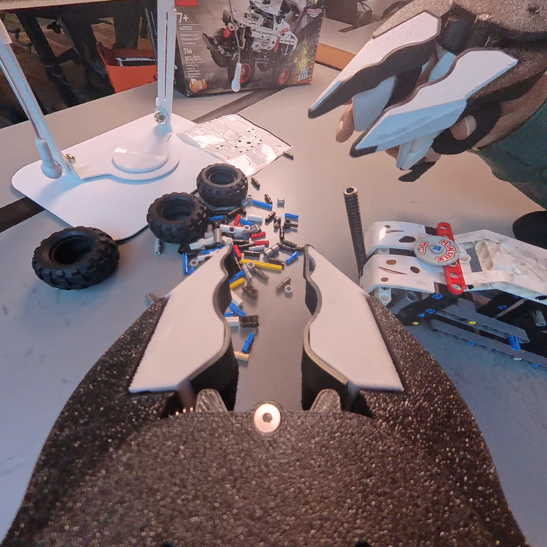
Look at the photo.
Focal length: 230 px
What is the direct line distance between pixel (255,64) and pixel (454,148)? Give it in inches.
The distance separating pixel (255,64) and pixel (454,148) is roughly 15.8in.

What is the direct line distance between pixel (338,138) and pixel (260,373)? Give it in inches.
The distance separating pixel (338,138) and pixel (260,373) is roughly 8.0in.

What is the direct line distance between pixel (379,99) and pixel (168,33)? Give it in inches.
The distance separating pixel (379,99) and pixel (168,33) is roughly 8.8in.

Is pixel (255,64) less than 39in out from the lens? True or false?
true

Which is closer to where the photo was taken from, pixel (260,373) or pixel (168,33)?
Depth-wise, of pixel (260,373) and pixel (168,33), the nearer is pixel (260,373).

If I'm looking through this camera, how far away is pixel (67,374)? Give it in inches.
The distance between the lens and pixel (67,374) is 6.1in.

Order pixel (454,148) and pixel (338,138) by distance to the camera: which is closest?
Of pixel (454,148) and pixel (338,138), the one in front from the camera's view is pixel (454,148).

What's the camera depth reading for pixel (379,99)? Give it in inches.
The distance from the camera to pixel (379,99) is 7.0in.

